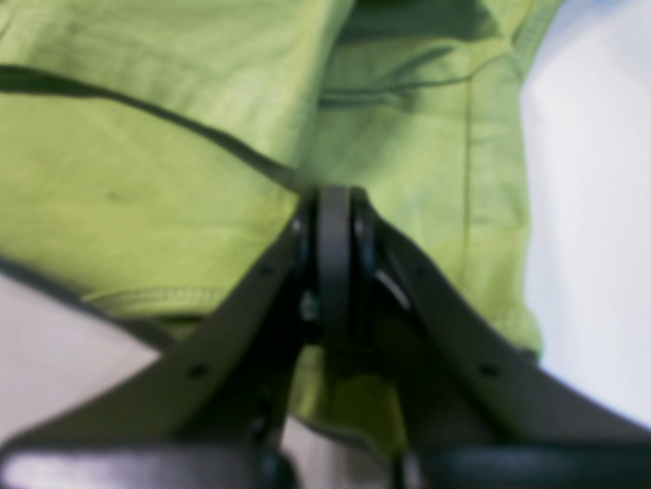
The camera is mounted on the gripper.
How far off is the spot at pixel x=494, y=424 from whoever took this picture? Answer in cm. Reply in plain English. Roughly 4.8 centimetres from the viewpoint.
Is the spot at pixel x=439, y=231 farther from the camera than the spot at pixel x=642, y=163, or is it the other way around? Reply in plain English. The spot at pixel x=642, y=163 lies farther out.
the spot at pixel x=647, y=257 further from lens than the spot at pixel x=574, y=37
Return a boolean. False
